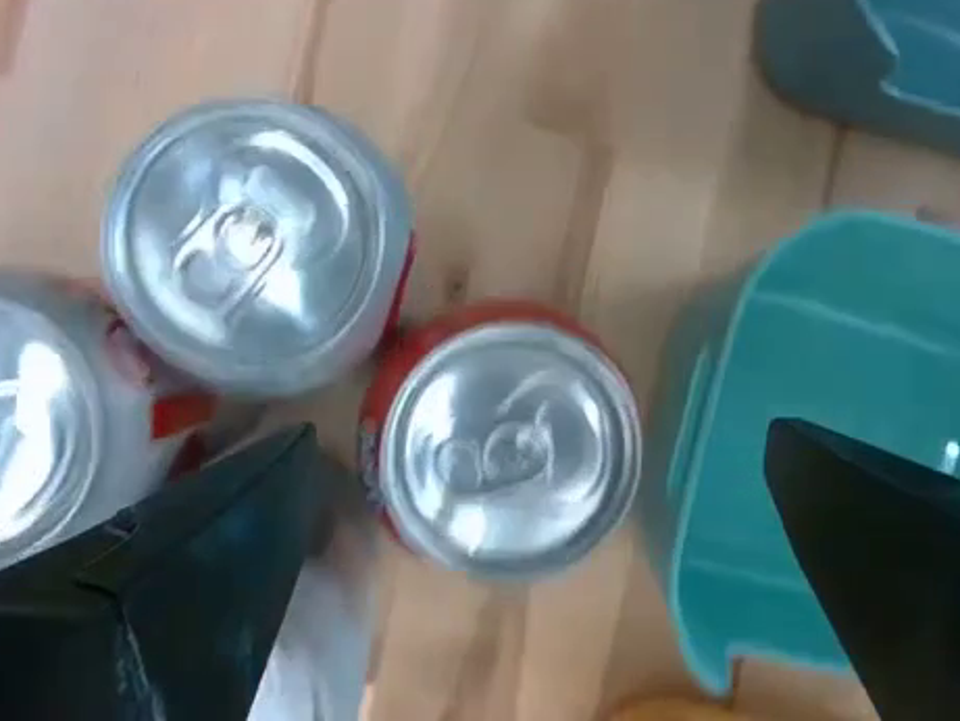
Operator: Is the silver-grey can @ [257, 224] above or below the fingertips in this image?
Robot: Above.
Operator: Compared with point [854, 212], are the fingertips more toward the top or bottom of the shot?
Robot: Bottom.
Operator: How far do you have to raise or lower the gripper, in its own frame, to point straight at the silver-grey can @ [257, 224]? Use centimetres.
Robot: Up: 3 centimetres.
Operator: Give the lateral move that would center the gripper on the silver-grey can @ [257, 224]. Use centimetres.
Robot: Left: 6 centimetres.
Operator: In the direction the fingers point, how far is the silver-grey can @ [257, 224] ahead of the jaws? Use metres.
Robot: 0.04 metres.
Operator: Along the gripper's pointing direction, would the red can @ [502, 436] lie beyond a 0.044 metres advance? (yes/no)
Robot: No.
